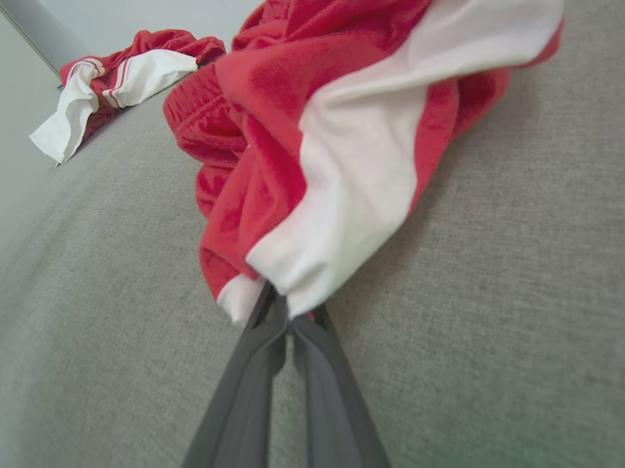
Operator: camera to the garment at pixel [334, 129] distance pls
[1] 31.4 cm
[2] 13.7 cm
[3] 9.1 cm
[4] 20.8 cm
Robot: 3
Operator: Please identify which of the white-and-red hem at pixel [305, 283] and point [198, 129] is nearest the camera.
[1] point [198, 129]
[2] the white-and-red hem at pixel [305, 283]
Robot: 2
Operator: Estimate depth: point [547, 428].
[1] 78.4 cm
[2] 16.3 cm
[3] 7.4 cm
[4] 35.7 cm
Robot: 3
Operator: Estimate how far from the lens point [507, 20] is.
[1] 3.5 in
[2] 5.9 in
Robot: 1
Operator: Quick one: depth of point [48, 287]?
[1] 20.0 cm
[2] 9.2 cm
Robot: 1
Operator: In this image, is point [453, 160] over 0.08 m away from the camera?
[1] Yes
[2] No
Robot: 1
